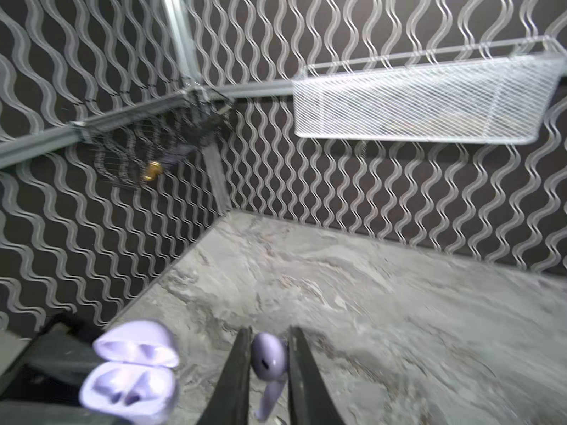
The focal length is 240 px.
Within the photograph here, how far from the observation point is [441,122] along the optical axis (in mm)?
414

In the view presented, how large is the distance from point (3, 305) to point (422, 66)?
0.888m

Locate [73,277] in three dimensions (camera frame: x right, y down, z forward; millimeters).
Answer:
(-472, 137, 508)

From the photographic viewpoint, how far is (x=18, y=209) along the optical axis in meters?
0.406

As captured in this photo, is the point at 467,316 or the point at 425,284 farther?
the point at 425,284

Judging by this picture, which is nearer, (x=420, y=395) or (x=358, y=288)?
(x=420, y=395)

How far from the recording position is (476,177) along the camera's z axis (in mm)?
556

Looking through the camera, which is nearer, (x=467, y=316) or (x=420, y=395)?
(x=420, y=395)

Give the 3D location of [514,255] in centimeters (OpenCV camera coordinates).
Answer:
(54.2, 9.5, 59.8)

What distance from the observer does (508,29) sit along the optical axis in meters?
0.425

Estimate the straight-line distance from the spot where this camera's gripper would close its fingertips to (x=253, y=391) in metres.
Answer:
0.316

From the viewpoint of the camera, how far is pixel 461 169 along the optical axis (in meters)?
0.560

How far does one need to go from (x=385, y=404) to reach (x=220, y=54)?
820 mm

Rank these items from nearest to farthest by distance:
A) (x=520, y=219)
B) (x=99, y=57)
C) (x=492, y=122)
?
1. (x=492, y=122)
2. (x=99, y=57)
3. (x=520, y=219)

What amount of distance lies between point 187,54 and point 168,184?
36.1cm

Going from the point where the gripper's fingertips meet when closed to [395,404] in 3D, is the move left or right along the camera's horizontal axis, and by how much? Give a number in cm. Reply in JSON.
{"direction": "right", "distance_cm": 18.0}

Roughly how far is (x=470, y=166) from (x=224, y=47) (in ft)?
2.195

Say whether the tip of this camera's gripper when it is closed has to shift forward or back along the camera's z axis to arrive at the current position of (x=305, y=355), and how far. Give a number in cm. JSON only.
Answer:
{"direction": "back", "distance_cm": 1.7}

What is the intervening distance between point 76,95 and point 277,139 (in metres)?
0.482

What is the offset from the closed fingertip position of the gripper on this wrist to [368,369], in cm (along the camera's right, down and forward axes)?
(15.4, 20.8, 33.6)

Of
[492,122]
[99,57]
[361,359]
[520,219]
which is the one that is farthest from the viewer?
[520,219]

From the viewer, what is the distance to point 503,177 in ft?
1.756

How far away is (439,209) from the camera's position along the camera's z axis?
2.034 feet

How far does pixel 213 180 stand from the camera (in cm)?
86.9

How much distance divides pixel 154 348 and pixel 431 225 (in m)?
0.693

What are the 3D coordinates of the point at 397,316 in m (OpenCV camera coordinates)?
(0.232, 0.198, 0.506)

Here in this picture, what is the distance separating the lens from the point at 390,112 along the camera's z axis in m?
0.450
